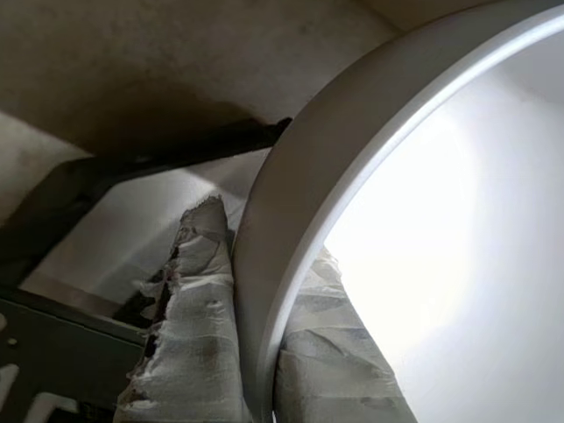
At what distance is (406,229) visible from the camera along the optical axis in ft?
0.468

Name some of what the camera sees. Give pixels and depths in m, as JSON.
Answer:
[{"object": "bowl", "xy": [511, 241], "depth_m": 0.148}]

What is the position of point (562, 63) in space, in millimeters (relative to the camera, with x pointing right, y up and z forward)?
(52, 27, 118)

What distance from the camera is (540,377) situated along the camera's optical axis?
5.94 inches

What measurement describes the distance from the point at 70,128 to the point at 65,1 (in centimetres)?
14.2

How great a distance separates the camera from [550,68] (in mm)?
119

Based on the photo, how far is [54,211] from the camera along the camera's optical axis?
494mm

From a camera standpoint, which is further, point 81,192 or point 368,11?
point 368,11

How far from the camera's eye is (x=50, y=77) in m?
0.642

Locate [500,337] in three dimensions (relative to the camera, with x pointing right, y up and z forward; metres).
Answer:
(0.055, -0.032, 0.153)

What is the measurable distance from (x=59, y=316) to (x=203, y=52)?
482 millimetres

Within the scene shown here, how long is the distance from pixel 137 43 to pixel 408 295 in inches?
23.54

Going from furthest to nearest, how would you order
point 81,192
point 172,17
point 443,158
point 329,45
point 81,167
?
point 329,45 > point 172,17 > point 81,167 > point 81,192 > point 443,158

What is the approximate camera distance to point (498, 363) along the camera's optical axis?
152mm

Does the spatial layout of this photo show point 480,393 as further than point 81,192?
No

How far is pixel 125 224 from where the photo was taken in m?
0.492

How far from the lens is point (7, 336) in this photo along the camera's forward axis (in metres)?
0.280
